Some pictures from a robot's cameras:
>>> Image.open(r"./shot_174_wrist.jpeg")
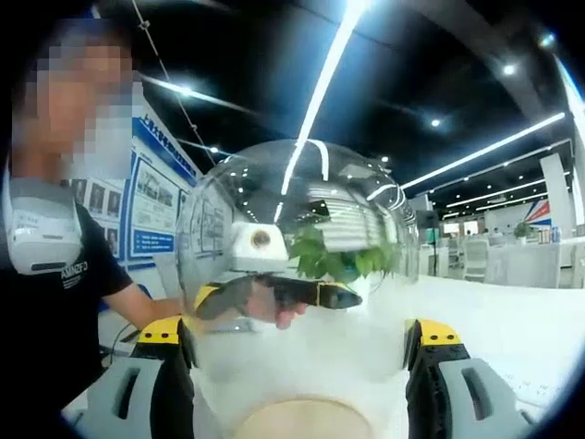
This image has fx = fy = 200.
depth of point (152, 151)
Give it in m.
Approx. 1.84 m

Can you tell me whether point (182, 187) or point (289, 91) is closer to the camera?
Point (289, 91)

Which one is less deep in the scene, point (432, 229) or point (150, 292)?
Point (150, 292)

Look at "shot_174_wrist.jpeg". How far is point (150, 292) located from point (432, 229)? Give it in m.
Approx. 4.41 m

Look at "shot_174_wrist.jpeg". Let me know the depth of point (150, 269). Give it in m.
Approx. 1.83 m

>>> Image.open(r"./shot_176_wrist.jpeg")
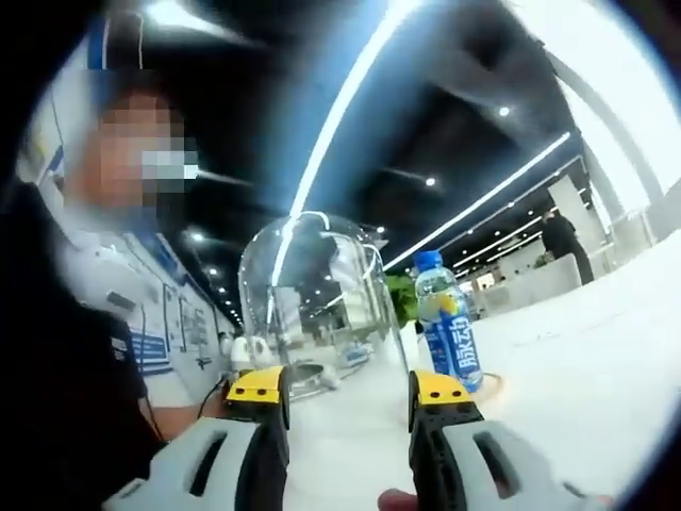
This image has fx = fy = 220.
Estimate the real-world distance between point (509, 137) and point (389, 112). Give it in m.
Approx. 1.98 m

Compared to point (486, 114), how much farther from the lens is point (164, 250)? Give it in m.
Approx. 0.36 m

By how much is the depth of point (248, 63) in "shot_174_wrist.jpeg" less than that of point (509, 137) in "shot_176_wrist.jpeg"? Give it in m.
0.72 m

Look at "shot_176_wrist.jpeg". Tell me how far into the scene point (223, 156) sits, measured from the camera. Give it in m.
Approx. 2.06 m

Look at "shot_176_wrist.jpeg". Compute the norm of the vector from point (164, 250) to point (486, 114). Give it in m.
Approx. 4.79 m

